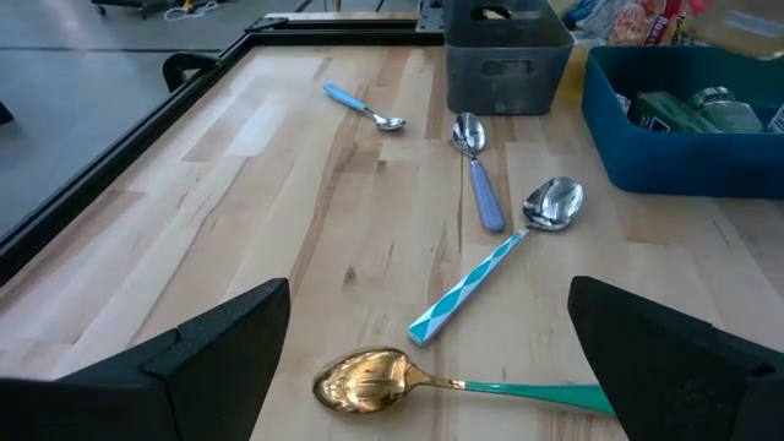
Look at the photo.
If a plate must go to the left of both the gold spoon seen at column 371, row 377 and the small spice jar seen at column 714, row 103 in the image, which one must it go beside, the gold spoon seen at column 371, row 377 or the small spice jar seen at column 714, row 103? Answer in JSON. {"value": "the gold spoon"}
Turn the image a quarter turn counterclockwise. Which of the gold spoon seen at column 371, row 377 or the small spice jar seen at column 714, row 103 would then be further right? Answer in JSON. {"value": "the gold spoon"}
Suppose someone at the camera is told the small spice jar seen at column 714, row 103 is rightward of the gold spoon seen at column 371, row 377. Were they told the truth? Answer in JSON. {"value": "yes"}
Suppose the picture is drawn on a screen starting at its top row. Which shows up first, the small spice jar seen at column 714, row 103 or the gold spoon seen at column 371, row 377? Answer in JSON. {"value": "the small spice jar"}
